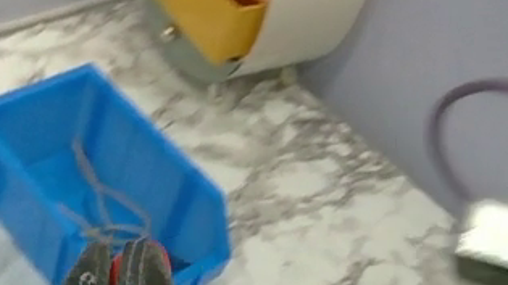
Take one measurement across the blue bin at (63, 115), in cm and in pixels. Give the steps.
True size ≈ 17.1 cm
Edges: (27, 255), (154, 127)
Size in pixels = √((154 - 27)² + (255 - 127)²) = 180 px
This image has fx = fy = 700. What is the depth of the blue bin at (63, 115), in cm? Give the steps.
Distance = focal length × true size / size in pixels = 700 × 17.1 / 180 = 66.5 cm
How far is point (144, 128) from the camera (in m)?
0.680
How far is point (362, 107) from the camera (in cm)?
95.9
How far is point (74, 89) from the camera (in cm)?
71.1
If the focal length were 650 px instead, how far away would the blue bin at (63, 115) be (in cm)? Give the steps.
Distance = focal length × true size / size in pixels = 650 × 17.1 / 180 = 61.8 cm
